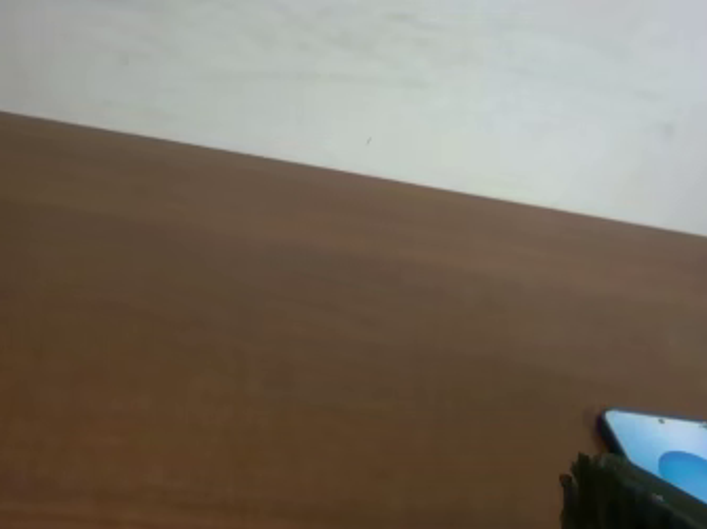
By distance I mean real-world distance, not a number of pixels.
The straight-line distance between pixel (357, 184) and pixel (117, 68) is 23.5 cm.
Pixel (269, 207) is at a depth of 54.4 cm.
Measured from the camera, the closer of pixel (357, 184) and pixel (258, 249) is pixel (258, 249).
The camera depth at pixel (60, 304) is 37.9 cm.
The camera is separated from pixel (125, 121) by 58.7 cm.
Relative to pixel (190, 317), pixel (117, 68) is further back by 16.1 cm.
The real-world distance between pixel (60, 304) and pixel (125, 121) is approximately 25.9 cm.
